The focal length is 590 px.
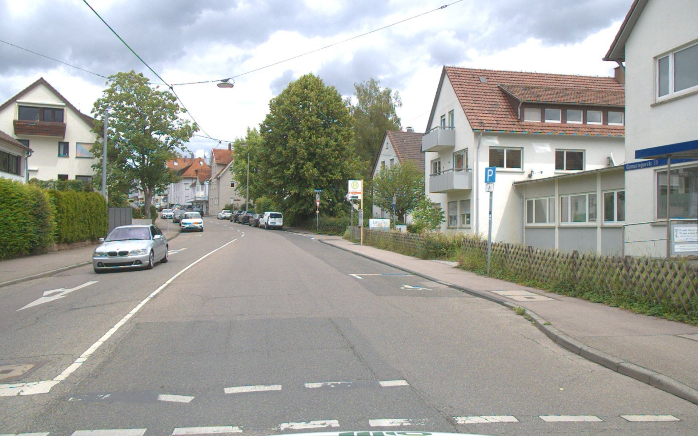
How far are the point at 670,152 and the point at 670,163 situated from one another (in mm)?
3113

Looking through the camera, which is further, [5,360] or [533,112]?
[533,112]

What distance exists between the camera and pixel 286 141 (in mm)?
62129

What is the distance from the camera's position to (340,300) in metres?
11.0

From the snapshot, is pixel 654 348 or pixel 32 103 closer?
pixel 654 348

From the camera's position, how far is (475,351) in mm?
7060

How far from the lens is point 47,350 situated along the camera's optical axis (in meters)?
7.14

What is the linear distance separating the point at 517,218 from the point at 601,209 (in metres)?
7.09

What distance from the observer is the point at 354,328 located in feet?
27.0

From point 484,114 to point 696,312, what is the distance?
88.0 feet

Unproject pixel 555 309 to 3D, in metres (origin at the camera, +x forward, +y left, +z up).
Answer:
(10.07, -3.44, -1.56)

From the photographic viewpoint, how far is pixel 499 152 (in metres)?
38.5

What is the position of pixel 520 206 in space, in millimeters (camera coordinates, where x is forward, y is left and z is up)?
(33995, -9568, 451)

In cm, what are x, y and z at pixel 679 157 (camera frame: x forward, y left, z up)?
(1530, -846, 141)

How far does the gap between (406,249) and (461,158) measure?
47.6 ft

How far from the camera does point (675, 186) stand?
61.2 ft

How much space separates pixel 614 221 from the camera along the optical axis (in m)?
25.9

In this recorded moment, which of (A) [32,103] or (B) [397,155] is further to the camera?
(B) [397,155]

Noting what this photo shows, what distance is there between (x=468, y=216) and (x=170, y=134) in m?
29.5

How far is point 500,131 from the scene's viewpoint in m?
33.4

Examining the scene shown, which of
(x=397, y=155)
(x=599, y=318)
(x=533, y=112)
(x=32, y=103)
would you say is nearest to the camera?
(x=599, y=318)

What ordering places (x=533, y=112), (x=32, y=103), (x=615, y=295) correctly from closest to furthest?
1. (x=615, y=295)
2. (x=533, y=112)
3. (x=32, y=103)

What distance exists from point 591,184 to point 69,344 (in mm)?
24930
